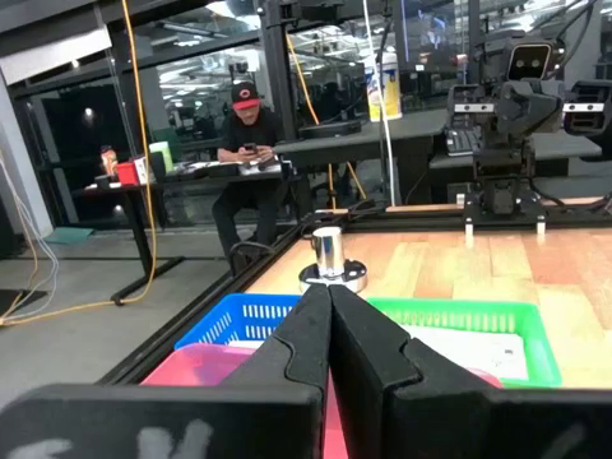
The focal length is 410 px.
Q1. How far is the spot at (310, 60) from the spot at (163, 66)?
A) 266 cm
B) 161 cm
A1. B

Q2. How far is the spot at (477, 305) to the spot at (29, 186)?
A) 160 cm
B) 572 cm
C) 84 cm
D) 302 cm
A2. B

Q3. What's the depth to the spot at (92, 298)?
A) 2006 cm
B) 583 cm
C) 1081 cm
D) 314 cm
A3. D

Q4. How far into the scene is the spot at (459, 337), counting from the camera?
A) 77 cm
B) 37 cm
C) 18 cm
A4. B

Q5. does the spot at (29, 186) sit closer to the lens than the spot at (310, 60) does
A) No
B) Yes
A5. A

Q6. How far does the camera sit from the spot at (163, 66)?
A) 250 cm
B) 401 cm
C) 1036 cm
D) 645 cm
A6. B

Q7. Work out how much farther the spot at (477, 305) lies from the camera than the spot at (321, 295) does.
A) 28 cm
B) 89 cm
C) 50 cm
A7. A

